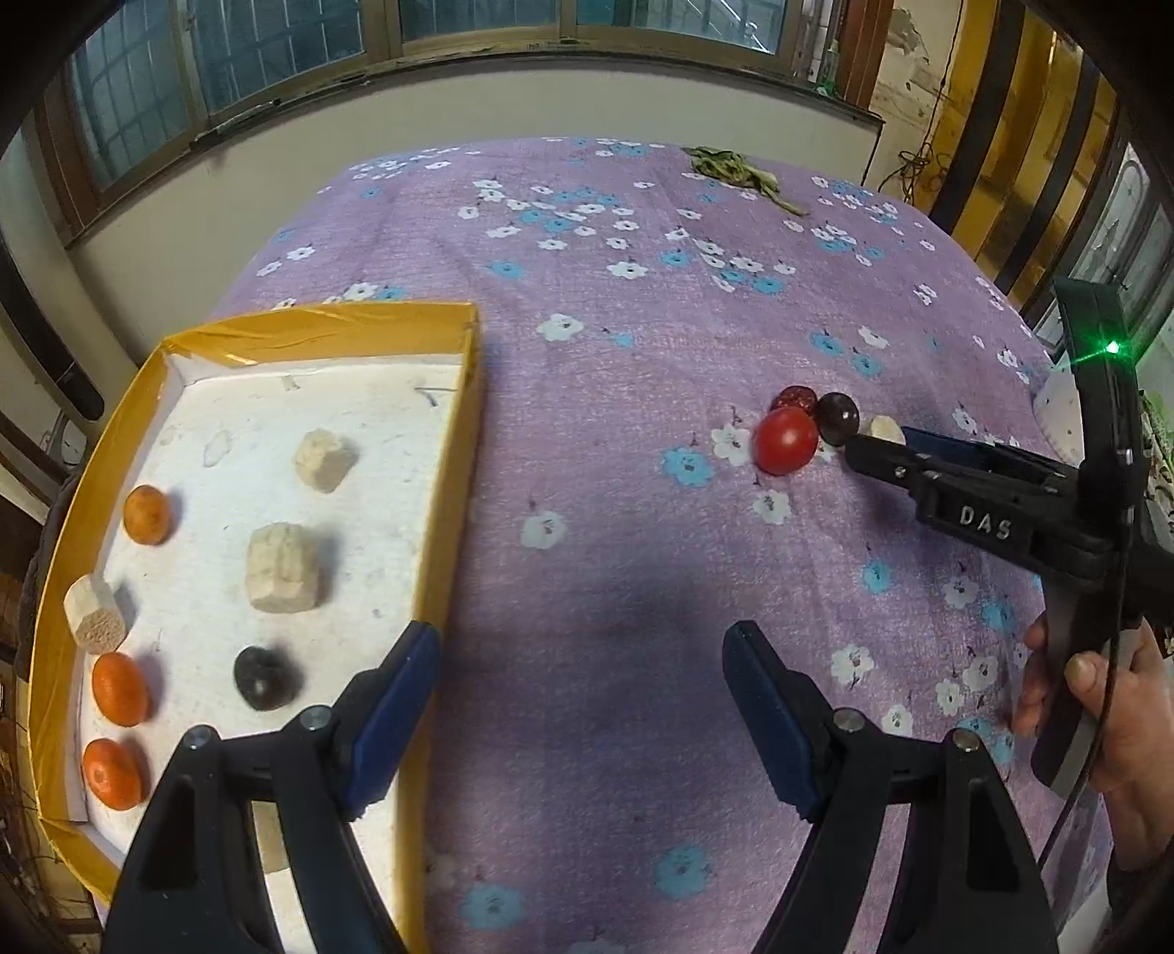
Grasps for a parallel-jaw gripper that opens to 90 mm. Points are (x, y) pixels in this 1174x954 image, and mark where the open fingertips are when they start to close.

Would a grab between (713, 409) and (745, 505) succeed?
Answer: No

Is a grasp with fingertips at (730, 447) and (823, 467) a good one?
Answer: Yes

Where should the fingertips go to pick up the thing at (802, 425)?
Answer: [[735, 422], [820, 483]]

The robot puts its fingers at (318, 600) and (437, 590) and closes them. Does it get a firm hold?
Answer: No

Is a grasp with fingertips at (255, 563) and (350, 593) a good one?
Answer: Yes

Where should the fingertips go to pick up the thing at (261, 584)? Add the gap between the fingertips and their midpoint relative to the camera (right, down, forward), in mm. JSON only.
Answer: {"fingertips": [[249, 535], [350, 648]], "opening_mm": 79, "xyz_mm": [-119, 34, 157]}

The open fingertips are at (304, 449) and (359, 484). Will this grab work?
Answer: Yes

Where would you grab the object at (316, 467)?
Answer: [[302, 524], [337, 420]]

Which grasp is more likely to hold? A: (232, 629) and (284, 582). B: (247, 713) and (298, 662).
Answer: B

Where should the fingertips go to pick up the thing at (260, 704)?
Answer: [[222, 647], [330, 721]]

